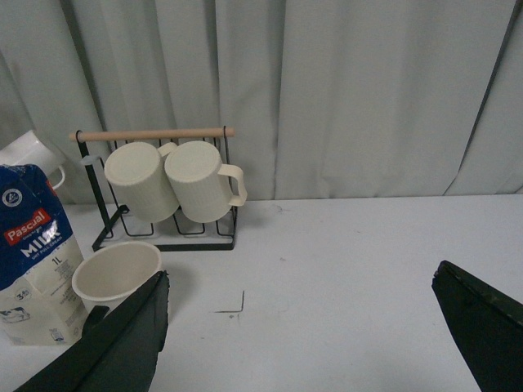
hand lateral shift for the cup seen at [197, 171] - left 9.2 centimeters
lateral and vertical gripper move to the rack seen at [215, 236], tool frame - left 8.6 centimeters; down 25.0 centimeters
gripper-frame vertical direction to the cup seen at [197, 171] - down
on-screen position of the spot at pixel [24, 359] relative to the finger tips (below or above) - below
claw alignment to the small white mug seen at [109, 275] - left 19.6 centimeters; down 21.0 centimeters
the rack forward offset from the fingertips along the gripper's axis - 35.7 centimeters
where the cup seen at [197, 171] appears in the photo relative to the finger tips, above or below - above
